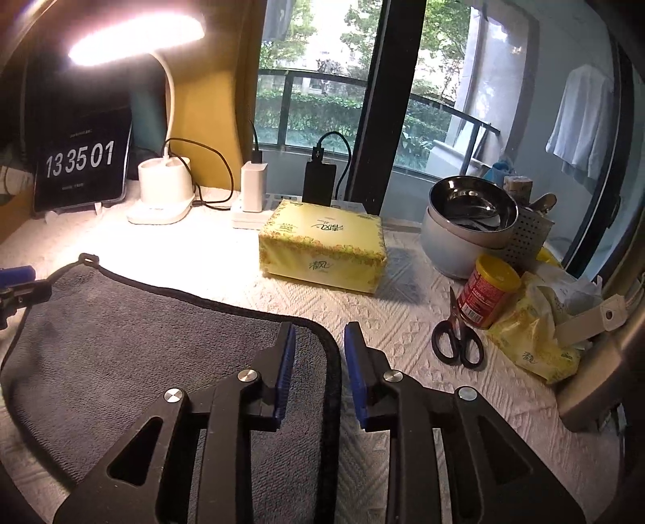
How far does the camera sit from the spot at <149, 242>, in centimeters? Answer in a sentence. Along the camera's viewing axis, the spot at <149, 242> is 26.1cm out.
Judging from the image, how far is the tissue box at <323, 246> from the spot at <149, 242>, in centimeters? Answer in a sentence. In the real scene, the tissue box at <323, 246> and the spot at <149, 242> are separated by 22.2cm, point to point.
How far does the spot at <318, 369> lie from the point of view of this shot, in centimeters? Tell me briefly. The spot at <318, 369> is at a depth of 16.7cm.
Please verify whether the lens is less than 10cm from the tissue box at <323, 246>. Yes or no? no
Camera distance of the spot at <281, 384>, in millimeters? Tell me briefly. The spot at <281, 384> appears at a camera distance of 77mm.
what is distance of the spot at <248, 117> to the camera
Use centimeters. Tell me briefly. The depth of the spot at <248, 117> is 30.7cm.
